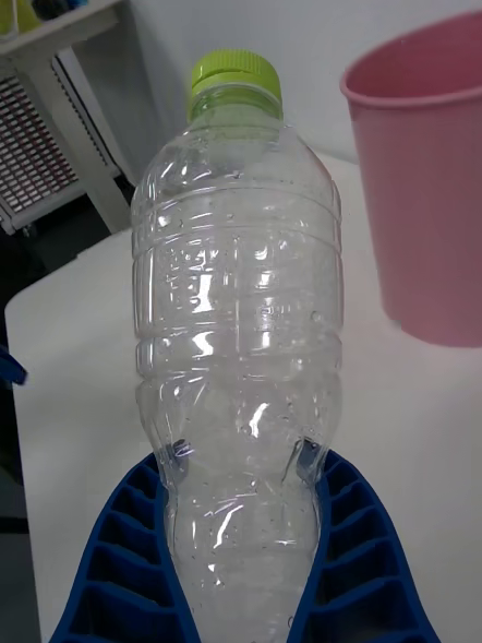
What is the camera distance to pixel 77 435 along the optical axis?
45.4cm

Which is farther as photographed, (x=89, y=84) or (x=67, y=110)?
(x=89, y=84)

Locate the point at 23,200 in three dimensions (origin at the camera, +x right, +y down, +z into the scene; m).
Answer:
(-1.563, -0.870, 3.055)

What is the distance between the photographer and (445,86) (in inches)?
14.24

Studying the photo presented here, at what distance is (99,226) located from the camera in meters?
2.827

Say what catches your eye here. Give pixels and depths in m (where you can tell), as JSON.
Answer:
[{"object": "pink bin", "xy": [441, 200], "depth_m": 0.289}, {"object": "bottle", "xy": [239, 331]}]

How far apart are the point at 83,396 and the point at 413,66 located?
0.465m

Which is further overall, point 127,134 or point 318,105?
point 127,134

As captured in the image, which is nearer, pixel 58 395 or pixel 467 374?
pixel 467 374

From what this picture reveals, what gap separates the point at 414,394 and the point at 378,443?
5.5cm

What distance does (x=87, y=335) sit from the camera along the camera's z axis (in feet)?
1.905

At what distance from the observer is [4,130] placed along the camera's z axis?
280.5 centimetres

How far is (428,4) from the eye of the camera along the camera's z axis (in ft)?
1.454

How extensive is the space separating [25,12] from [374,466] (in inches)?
66.51

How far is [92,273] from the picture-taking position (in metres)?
0.701

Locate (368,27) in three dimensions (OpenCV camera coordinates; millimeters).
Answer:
(156, -362, 524)

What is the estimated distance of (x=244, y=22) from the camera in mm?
743

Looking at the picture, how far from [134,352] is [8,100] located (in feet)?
9.816
